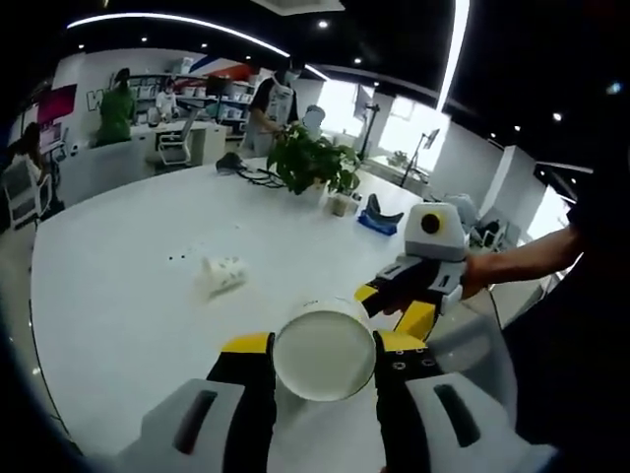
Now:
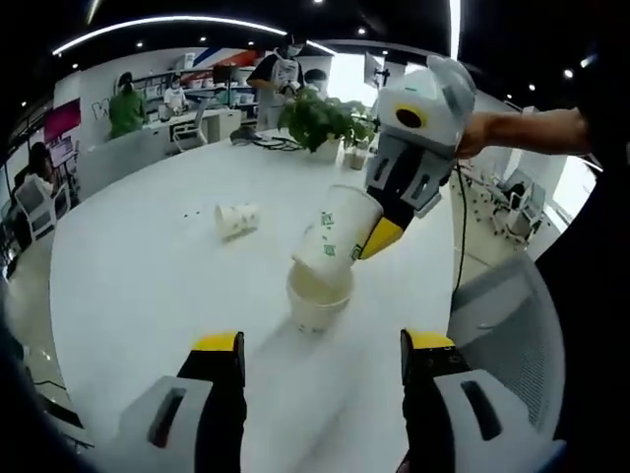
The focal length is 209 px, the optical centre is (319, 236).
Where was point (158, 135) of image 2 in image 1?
[144, 141]
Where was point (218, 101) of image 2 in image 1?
[207, 113]
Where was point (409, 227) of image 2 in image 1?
hidden
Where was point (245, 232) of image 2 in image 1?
[233, 286]
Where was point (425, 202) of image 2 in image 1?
moved
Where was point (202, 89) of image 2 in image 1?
[193, 97]
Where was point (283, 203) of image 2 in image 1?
[268, 254]
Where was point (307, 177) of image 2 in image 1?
[291, 224]
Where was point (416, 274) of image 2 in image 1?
hidden
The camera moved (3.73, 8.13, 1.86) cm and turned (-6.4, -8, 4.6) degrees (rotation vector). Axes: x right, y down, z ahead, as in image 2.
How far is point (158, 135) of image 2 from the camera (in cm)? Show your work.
In image 1: (144, 141)
Lens distortion: too large to triangulate
Depth ≈ 174.8 cm
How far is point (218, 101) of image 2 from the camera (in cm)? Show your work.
In image 1: (207, 113)
Lens distortion: too large to triangulate
Depth ≈ 315.7 cm
